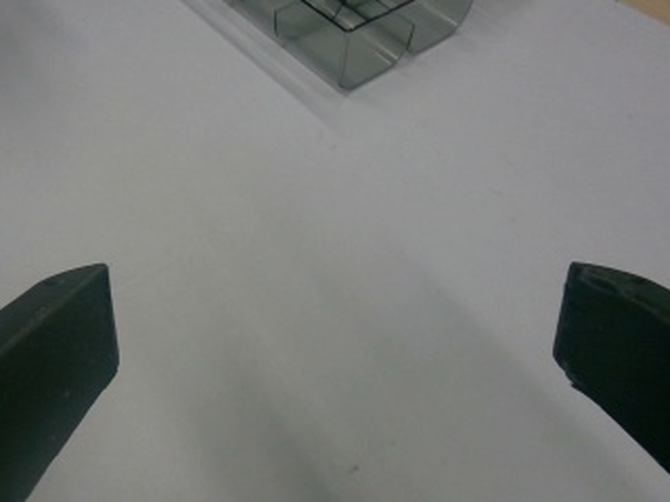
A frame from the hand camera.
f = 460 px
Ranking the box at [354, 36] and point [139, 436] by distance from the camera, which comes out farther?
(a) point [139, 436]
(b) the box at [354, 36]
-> (b) the box at [354, 36]
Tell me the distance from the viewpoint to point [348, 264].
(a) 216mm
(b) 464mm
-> (a) 216mm
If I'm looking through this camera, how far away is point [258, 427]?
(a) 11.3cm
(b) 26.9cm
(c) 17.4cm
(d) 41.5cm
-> (c) 17.4cm
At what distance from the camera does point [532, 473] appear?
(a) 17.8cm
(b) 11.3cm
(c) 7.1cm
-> (a) 17.8cm
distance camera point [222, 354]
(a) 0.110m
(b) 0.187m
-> (b) 0.187m
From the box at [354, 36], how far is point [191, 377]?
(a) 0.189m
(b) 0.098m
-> (a) 0.189m
